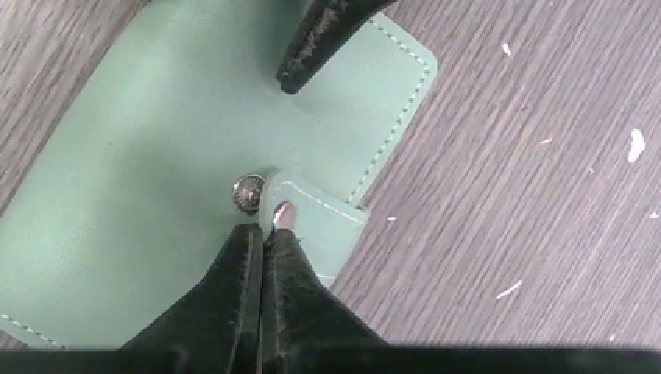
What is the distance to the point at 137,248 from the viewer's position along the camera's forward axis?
5.72 inches

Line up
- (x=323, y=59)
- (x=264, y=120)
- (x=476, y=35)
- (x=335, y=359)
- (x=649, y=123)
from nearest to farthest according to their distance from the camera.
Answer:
(x=335, y=359)
(x=323, y=59)
(x=264, y=120)
(x=476, y=35)
(x=649, y=123)

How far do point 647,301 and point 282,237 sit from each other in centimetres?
17.0

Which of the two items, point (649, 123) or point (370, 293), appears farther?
point (649, 123)

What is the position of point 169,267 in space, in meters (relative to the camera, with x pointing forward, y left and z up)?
(0.149, 0.036, -0.018)

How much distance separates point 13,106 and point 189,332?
94 mm

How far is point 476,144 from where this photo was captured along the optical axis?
0.676ft

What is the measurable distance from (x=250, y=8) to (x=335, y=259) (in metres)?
0.06

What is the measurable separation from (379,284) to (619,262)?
0.09m

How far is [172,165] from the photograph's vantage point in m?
0.14

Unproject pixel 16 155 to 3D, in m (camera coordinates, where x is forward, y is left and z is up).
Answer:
(0.154, 0.075, 0.008)

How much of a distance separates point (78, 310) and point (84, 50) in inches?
2.40

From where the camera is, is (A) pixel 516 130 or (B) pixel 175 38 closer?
(B) pixel 175 38

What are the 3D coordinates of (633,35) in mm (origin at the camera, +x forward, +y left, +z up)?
(221, -96, 49)

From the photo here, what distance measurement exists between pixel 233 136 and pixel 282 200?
0.02 m

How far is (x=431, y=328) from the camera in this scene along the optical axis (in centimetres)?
21.4

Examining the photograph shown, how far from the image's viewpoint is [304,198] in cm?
15.5

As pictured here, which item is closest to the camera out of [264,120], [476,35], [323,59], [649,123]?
[323,59]

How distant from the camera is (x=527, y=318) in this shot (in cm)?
22.9

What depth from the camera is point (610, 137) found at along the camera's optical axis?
22.6 cm

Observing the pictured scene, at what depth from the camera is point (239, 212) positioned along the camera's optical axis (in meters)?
0.15

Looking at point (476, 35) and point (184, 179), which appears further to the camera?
point (476, 35)

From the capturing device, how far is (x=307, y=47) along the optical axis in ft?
0.42
